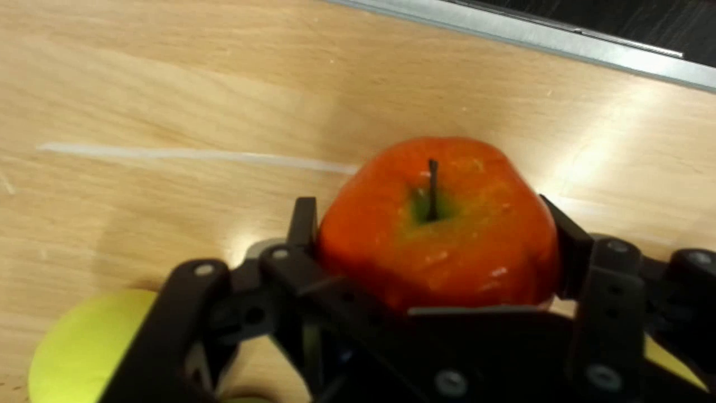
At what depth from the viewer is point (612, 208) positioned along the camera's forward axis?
0.18m

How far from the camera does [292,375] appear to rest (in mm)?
216

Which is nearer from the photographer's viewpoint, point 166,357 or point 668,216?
point 166,357

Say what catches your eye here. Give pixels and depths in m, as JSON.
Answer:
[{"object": "yellow ball", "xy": [89, 347], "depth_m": 0.145}]

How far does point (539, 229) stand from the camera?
118 millimetres

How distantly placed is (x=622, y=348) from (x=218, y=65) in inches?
5.73

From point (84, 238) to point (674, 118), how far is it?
24.9cm

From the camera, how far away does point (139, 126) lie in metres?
0.16

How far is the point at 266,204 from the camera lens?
0.569 ft

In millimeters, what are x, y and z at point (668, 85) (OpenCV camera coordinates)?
(118, -45, 158)

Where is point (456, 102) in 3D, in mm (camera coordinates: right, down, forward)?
(37, -39, 158)

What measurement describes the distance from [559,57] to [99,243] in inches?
7.99

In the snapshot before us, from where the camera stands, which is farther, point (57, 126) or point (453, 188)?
point (57, 126)

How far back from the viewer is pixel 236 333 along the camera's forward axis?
4.21 inches

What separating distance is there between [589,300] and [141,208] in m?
0.17

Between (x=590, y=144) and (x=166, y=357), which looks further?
(x=590, y=144)

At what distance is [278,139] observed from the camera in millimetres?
162

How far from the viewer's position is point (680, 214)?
7.15 inches
